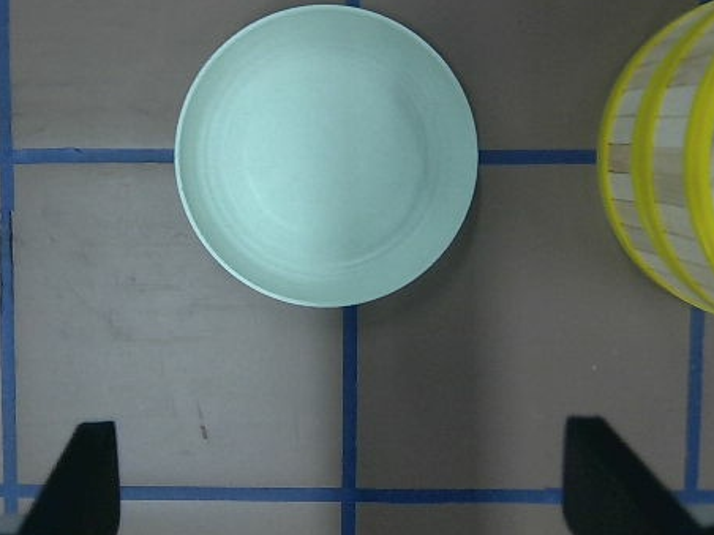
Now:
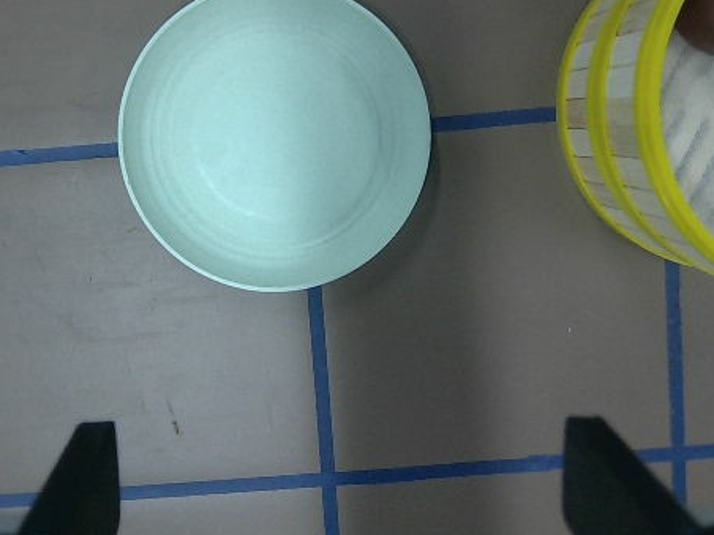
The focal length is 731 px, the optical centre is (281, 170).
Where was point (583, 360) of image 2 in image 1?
[605, 397]
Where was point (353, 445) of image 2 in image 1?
[374, 464]
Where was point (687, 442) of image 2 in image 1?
[700, 486]
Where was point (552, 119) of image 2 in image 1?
[591, 161]
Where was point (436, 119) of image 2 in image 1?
[482, 152]
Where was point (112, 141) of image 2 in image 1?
[167, 147]
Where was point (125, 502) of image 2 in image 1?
[149, 502]
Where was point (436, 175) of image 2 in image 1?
[477, 206]
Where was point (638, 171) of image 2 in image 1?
[682, 218]
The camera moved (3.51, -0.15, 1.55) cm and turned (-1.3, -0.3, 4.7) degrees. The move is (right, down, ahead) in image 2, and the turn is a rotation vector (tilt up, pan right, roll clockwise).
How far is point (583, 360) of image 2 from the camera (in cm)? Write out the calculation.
Same point in image 1: (605, 397)
Lens distortion: small
Without the rotation = (605, 397) rotated by (1.3, 0.3, -4.7) degrees = (624, 352)
Shift in x = 624 − 583 = 41 px
Pixels from centre = 624 − 281 = 343 px
Depth = (focal length × move right − pixels from centre × move ahead) ÷ shift = (731 × 3.51 − 343 × 1.55) ÷ 41 = (2565.81 − 531.65) ÷ 41 = 2034.16 ÷ 41 = 49.6 cm
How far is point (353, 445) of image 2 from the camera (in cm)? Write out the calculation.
Same point in image 1: (374, 464)
Lens distortion: small
Without the rotation = (374, 464) rotated by (1.3, 0.3, -4.7) degrees = (400, 436)
Shift in x = 400 − 353 = 47 px
Pixels from centre = 400 − 281 = 119 px
Depth = (focal length × move right − pixels from centre × move ahead) ÷ shift = (731 × 3.51 − 119 × 1.55) ÷ 47 = (2565.81 − 184.45) ÷ 47 = 2381.36 ÷ 47 = 50.7 cm
